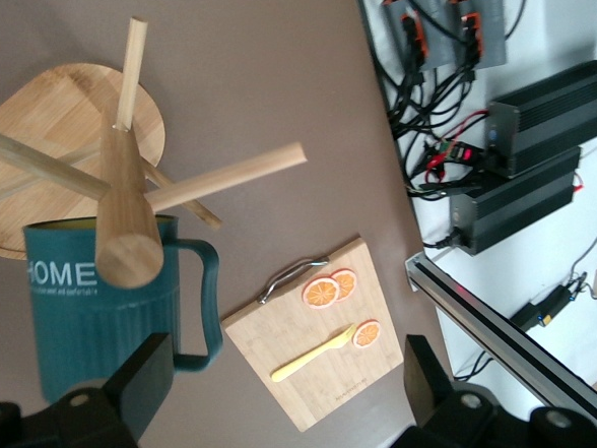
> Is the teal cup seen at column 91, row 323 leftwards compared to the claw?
yes
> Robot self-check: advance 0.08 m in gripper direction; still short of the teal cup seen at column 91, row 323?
no
